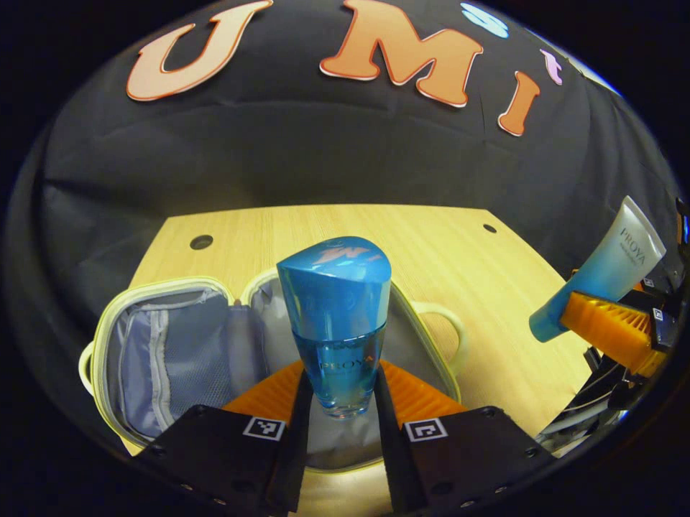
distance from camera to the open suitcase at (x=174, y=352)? Its depth is about 18.1 cm.
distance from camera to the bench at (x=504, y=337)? Its depth is about 26.9 cm.
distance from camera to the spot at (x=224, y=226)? Its depth is about 45.2 cm.
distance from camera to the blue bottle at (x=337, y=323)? Its depth is about 7.9 cm.
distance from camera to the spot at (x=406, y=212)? Its depth is about 57.5 cm.
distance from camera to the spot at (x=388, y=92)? Its depth is about 35.1 cm.
